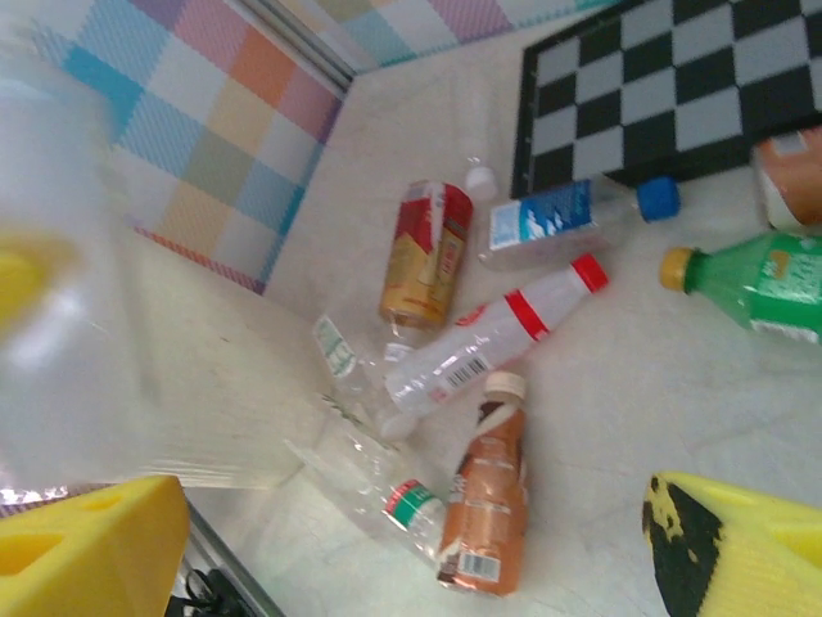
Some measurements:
Suppose the picture is shown in a mirror. Does the green label seen at (x=786, y=298) then appear on the right?
=> no
Relative to the gripper in the camera image, which side does the green label seen at (x=786, y=298) leave unoccupied, left or right?
=> left
If the yellow cap seen at (x=674, y=262) were pushed directly away from the centre of the photo, which way would it move in the image, right or left?
=> right
